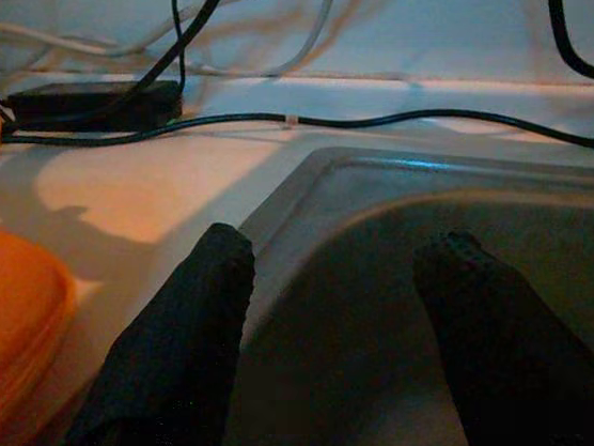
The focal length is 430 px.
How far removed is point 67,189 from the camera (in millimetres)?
251

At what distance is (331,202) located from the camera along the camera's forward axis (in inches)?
8.95

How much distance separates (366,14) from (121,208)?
21.4cm

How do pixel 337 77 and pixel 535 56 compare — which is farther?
pixel 337 77

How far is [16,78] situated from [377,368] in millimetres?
430

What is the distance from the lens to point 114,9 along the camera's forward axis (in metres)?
0.358

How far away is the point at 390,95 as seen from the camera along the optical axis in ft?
1.043

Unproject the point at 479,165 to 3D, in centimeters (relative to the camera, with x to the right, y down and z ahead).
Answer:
(11.1, -3.5, 25.5)

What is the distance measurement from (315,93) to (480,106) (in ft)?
0.405

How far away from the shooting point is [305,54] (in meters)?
0.331

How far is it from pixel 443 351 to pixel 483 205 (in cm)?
16.0

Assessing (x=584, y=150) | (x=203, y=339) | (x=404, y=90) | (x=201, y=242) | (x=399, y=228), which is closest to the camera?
(x=203, y=339)

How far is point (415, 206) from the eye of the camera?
0.752 feet

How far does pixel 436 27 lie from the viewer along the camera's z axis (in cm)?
29.1

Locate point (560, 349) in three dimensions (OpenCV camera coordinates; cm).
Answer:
(3.9, 1.9, 6.3)

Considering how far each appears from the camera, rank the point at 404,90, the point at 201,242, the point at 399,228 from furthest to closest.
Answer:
the point at 404,90, the point at 399,228, the point at 201,242

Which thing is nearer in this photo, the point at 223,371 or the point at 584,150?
the point at 223,371

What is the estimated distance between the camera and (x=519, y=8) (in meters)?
0.265

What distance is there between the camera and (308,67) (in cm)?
33.7

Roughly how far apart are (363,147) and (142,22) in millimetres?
218

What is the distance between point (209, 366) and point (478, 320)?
0.048 metres

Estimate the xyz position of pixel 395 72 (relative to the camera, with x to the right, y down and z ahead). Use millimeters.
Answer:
(75, -114, 316)

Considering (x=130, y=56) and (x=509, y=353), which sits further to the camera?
(x=130, y=56)
